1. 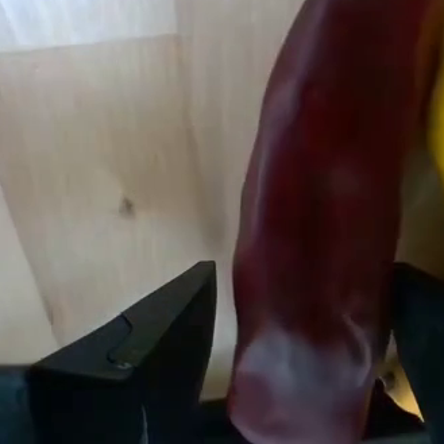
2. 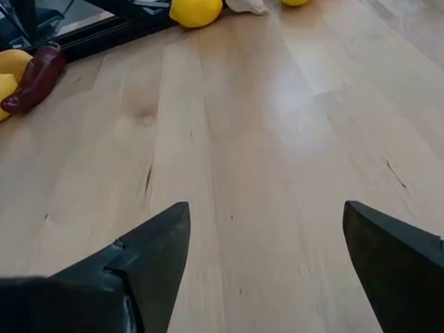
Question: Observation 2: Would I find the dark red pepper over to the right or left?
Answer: Left.

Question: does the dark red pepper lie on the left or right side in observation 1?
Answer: Right.

